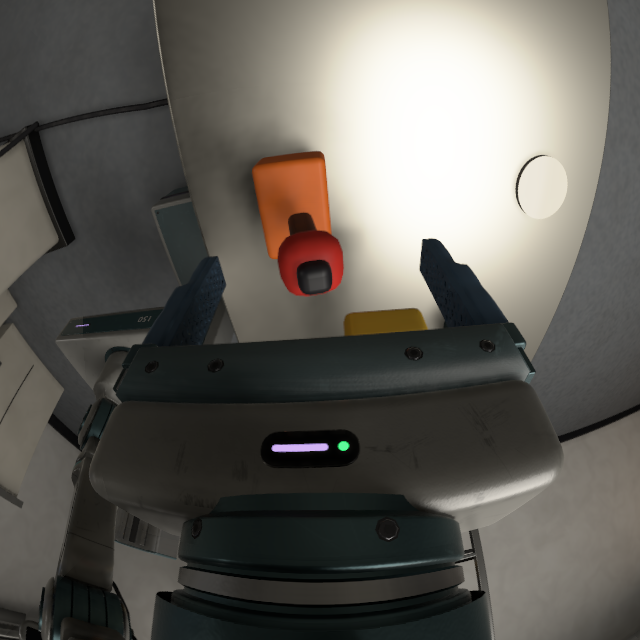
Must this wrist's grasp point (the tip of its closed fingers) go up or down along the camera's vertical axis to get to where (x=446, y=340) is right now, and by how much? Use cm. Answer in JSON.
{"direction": "down", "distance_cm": 3.7}

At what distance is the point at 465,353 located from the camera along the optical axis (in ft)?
0.228

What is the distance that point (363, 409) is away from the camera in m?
0.060

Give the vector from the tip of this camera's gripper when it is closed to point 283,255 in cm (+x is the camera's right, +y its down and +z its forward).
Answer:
(-2.6, -1.4, 4.9)

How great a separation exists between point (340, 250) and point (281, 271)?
0.151ft

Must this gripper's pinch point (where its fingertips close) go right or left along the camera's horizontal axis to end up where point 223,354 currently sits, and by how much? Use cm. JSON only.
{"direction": "left", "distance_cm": 2.6}

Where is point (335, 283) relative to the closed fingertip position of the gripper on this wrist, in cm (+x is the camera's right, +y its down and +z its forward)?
(1.2, 0.5, 6.4)

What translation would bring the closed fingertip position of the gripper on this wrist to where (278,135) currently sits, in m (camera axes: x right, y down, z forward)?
(-0.054, -0.206, 0.176)

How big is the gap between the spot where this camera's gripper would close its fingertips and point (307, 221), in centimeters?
12.0

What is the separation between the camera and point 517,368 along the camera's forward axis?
0.063 m

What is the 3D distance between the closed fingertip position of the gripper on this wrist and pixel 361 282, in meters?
0.337

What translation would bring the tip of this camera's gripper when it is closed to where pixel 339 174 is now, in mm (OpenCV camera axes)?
(26, -164, 213)

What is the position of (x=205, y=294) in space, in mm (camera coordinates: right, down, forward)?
(-55, -12, 138)

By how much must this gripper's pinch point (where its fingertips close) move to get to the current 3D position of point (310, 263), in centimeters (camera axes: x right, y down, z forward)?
(-0.7, -0.7, 4.4)

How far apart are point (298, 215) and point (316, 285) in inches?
4.20

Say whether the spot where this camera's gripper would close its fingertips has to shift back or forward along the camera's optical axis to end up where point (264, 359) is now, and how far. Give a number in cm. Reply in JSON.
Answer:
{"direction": "back", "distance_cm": 8.6}

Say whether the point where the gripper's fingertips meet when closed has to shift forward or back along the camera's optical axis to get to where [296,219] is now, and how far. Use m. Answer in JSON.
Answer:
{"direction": "forward", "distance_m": 0.110}

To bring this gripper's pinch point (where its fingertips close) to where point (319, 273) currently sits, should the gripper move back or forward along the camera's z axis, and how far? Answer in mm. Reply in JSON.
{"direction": "forward", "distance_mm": 42}

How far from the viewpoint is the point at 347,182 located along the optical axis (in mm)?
381
